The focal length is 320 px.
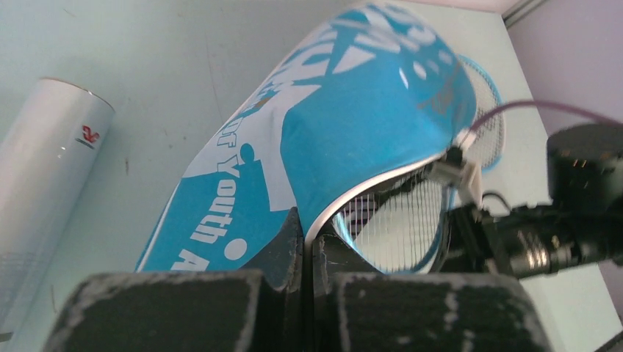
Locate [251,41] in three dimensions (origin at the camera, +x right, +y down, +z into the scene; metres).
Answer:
(-0.086, -0.191, 0.442)

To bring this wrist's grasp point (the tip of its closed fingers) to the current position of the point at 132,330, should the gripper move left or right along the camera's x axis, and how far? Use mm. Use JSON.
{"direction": "left", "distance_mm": 16}

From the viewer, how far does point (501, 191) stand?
22.41 inches

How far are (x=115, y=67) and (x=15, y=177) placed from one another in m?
0.17

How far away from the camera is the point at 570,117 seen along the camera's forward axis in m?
0.68

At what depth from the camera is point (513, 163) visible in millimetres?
603

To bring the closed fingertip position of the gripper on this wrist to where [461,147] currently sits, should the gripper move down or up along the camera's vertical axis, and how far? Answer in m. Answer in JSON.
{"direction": "up", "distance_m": 0.047}

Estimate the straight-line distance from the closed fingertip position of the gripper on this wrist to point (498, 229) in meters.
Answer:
0.21

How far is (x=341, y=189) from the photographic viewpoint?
119 mm

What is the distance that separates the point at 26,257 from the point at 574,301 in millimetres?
800

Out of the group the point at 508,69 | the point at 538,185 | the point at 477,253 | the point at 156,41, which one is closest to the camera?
the point at 477,253

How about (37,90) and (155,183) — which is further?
(155,183)

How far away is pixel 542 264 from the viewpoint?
10.32 inches

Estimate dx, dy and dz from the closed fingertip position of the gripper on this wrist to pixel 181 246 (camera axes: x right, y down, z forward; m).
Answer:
(-0.064, 0.017, 0.008)

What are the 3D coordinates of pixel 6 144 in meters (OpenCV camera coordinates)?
(-0.254, -0.027, 0.259)

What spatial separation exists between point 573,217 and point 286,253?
28.1 cm

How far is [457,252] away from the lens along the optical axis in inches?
11.25

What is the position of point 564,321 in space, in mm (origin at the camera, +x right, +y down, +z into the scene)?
(441, 254, 548)

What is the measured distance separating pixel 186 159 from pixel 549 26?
0.81m

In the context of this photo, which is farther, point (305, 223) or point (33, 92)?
point (33, 92)

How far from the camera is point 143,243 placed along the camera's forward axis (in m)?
0.33

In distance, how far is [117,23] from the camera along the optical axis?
37.5cm

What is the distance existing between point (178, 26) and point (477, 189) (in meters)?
0.40

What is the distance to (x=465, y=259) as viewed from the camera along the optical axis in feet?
0.93

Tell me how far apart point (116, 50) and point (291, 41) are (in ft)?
0.75

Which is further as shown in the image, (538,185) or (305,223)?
(538,185)

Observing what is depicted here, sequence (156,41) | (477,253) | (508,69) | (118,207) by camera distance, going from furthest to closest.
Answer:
(508,69) > (156,41) > (118,207) > (477,253)
